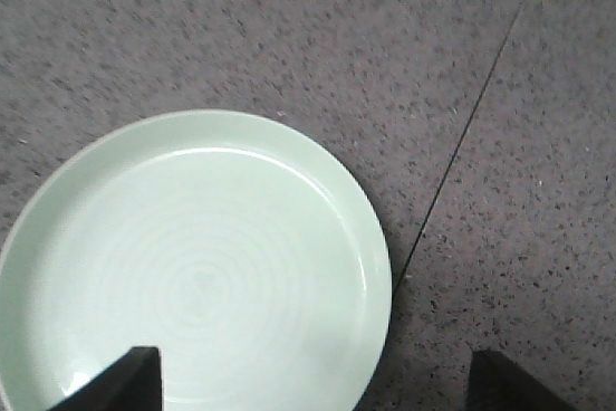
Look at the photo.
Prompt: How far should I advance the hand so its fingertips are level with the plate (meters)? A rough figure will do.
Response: 0.17

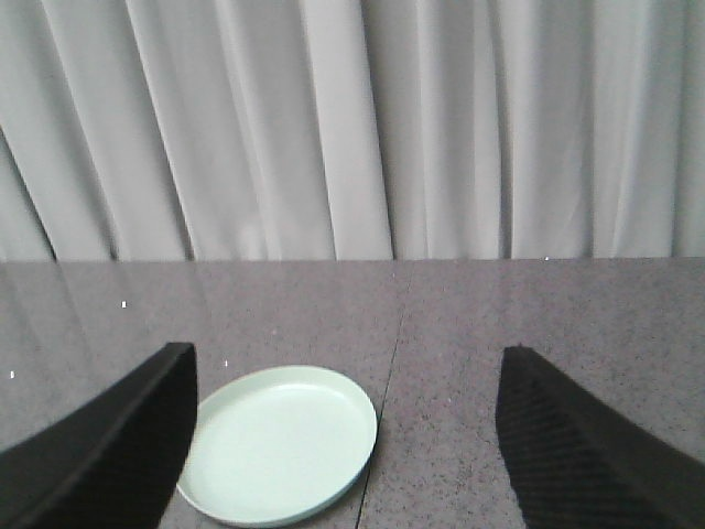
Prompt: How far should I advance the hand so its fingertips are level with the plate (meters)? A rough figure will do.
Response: 0.32

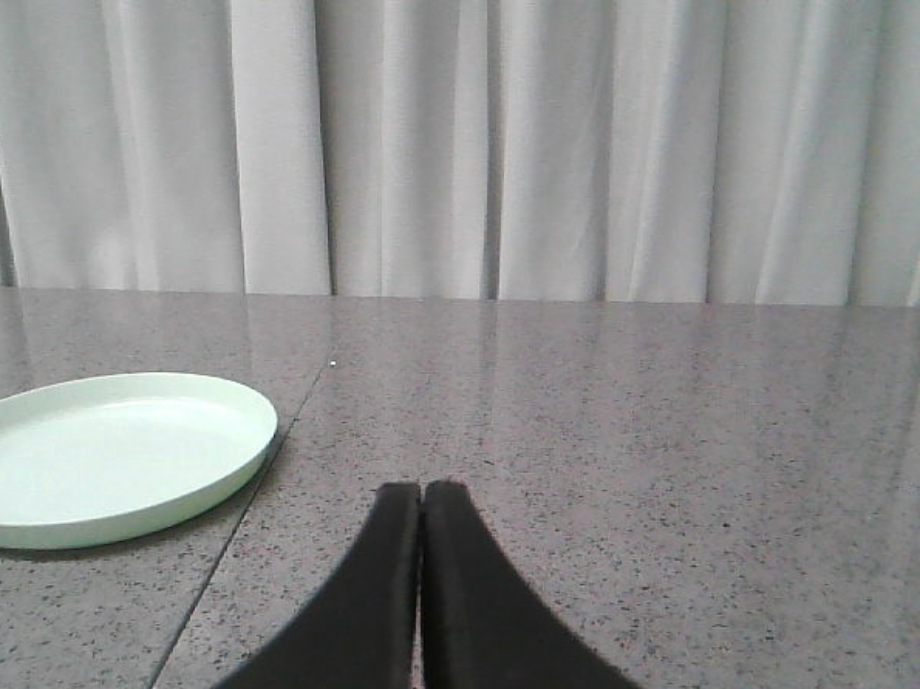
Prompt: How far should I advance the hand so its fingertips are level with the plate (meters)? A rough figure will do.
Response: 0.29

